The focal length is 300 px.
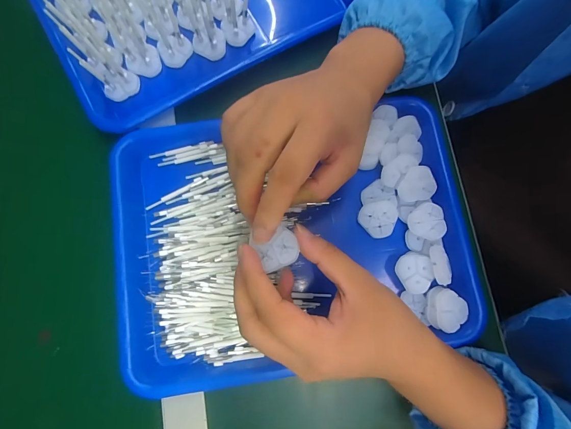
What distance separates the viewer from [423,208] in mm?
302

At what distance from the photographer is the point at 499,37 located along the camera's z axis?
0.919 ft

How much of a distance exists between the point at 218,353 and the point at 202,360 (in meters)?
0.02

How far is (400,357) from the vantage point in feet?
0.70

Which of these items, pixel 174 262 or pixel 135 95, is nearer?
pixel 174 262

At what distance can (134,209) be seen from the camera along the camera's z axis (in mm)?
315

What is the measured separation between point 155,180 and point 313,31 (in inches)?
9.23

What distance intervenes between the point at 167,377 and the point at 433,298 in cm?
25.4

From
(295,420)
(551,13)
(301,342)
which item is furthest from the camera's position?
(295,420)

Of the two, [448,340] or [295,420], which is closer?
[448,340]

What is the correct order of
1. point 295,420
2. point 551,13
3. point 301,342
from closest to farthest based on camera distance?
point 301,342, point 551,13, point 295,420

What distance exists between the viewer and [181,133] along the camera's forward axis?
0.31m

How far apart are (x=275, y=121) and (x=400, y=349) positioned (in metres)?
0.18

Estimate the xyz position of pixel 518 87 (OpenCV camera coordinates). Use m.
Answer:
(0.202, -0.110, 0.262)

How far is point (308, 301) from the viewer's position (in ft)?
0.97

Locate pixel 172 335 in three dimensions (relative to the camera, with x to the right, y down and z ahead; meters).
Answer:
(-0.106, 0.113, 0.284)

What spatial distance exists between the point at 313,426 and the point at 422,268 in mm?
190

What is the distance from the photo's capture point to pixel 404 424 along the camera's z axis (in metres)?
0.29

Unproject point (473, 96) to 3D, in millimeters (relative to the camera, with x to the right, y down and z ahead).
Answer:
(212, -133, 342)

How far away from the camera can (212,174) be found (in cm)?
32.0

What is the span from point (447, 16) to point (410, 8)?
0.04m

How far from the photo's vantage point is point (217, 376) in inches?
10.56

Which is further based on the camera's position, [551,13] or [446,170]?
[446,170]
